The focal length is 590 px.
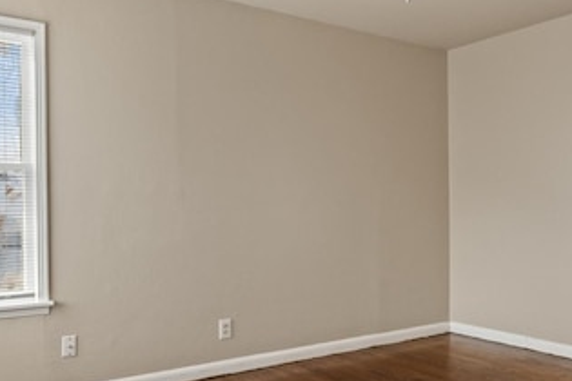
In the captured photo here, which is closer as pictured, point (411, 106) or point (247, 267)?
point (247, 267)

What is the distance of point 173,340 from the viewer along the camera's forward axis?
3.91 metres

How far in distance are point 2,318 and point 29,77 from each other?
1.36 metres

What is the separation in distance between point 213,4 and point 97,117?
1.12 meters

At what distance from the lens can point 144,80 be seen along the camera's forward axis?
3.86 meters

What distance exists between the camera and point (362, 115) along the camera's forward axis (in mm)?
4781

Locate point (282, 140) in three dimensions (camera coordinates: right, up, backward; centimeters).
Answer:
(-1, 36, -439)

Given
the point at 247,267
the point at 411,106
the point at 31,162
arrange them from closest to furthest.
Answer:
the point at 31,162 → the point at 247,267 → the point at 411,106

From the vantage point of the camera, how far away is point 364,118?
4.79 m

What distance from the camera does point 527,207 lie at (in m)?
4.55

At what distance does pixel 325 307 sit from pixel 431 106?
6.61ft

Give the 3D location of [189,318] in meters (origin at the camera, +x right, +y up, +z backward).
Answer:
(-0.63, -0.86, -3.97)

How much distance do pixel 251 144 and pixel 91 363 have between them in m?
1.77

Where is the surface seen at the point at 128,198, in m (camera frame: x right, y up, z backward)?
(-0.97, -0.06, -3.80)

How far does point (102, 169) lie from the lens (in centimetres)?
372

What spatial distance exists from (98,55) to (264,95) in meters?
1.14

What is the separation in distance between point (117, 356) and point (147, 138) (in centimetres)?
137

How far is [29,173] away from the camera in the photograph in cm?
353

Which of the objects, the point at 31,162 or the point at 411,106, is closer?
the point at 31,162

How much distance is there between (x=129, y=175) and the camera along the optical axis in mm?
3807

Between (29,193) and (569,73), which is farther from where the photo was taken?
(569,73)

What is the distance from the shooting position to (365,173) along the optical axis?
15.7 feet

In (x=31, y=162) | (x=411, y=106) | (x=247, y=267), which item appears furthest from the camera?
(x=411, y=106)
